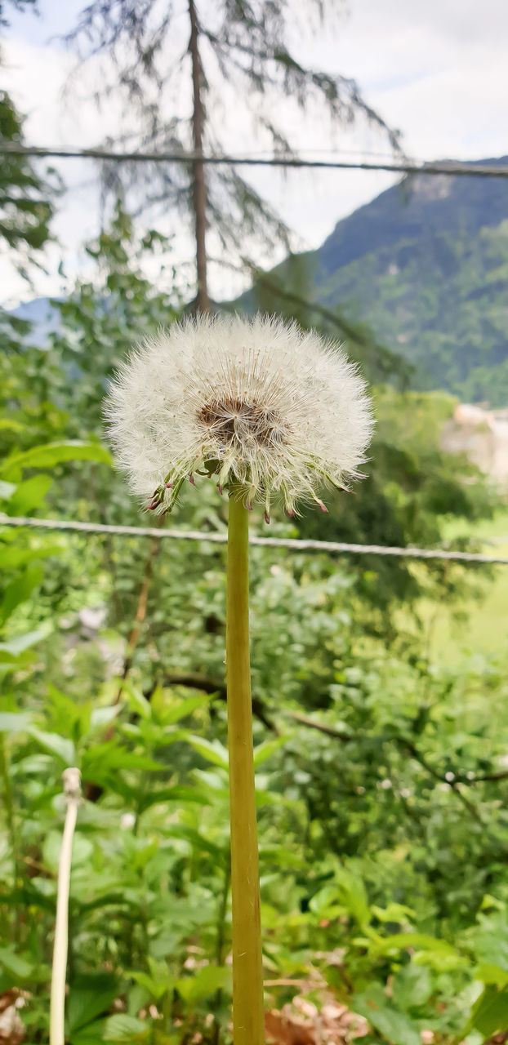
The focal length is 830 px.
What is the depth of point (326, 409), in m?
0.15
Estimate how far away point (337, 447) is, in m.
0.15
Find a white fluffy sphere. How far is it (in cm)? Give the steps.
Pixel: (239, 411)
Edge pixels: (105, 409), (371, 415)
Span in pixels = sqrt((371 - 105)^2 + (415 - 409)^2) = 266 px
Real span: about 4.7 cm
Depth = focal length * real span / span in pixels = 830 * 4.7 / 266 = 14.7 cm
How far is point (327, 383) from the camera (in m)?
0.15
